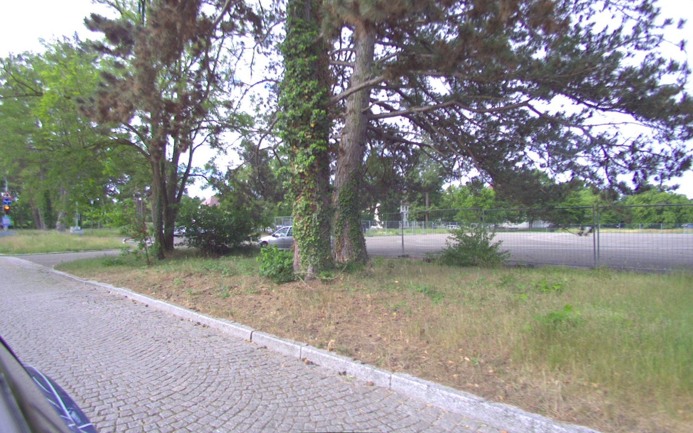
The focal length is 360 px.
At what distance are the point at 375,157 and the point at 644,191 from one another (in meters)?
8.23

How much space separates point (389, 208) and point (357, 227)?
8057 mm

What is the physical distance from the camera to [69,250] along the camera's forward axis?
22.4 metres

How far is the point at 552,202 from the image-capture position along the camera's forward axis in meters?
11.0

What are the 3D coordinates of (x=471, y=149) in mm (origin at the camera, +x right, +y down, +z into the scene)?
(4185, -2055, 11508)

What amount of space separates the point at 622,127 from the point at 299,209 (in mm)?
7545

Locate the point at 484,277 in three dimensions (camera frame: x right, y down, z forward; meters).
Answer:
(3.22, 1.35, 8.08)

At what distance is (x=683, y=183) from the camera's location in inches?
322

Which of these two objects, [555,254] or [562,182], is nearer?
[562,182]

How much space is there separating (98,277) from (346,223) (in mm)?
7325

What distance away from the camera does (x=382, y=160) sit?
553 inches

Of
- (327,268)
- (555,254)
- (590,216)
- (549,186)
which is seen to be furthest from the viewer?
(555,254)

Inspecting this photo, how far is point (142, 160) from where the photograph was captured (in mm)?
15053

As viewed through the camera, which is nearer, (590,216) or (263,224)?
(590,216)

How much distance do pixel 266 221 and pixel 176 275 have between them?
8.45m

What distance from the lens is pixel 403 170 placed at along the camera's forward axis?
16242 mm

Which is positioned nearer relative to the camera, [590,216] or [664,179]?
[664,179]

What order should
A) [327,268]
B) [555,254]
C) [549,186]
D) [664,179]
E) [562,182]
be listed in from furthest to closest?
[555,254]
[549,186]
[562,182]
[664,179]
[327,268]

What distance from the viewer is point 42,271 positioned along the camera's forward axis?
13.1 meters

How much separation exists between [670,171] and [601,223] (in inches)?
116

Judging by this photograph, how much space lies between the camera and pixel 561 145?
425 inches

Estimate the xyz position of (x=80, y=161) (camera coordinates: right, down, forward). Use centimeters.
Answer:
(-904, -183, 1248)

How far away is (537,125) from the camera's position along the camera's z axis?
30.6 feet
